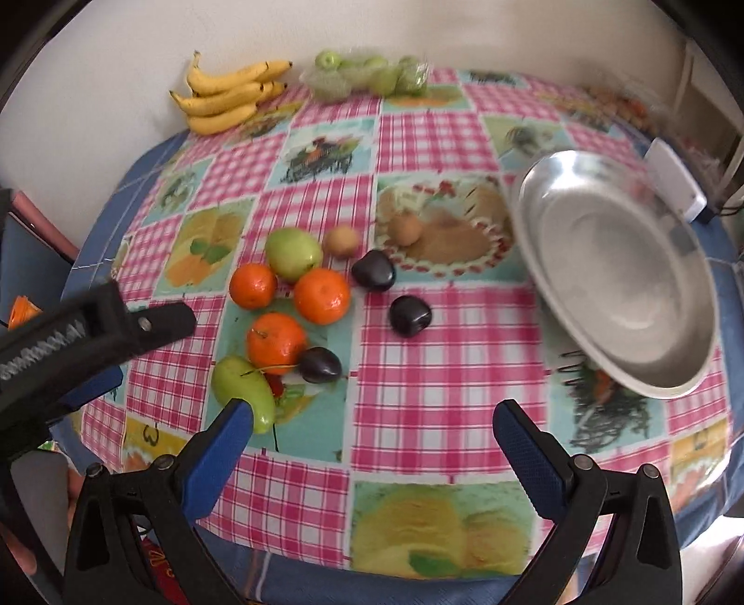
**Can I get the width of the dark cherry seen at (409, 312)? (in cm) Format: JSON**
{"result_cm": 2.6}

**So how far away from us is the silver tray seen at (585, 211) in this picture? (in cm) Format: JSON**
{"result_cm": 19.1}

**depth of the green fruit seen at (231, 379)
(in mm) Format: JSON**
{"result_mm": 162}

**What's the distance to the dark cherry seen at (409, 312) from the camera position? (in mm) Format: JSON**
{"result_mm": 171}

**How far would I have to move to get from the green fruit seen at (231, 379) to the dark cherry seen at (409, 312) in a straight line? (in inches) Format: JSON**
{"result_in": 4.7}

